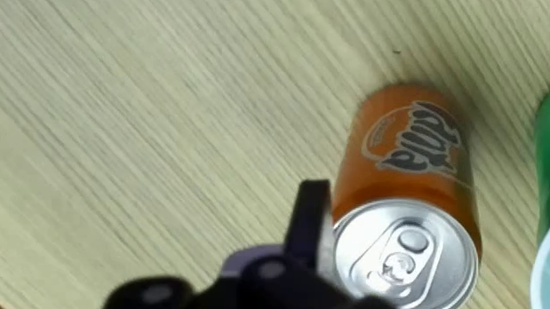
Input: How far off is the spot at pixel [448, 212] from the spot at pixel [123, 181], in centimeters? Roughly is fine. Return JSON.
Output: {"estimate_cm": 20}
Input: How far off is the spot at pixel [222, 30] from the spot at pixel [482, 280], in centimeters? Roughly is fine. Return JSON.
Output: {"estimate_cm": 18}
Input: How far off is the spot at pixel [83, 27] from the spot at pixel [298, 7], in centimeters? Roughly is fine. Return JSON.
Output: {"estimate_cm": 10}
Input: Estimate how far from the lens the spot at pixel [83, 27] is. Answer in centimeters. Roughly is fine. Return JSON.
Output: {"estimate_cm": 32}
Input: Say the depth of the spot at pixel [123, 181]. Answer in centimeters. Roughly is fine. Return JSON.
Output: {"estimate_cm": 35}
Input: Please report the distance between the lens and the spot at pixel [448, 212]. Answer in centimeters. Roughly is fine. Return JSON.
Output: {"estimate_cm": 20}
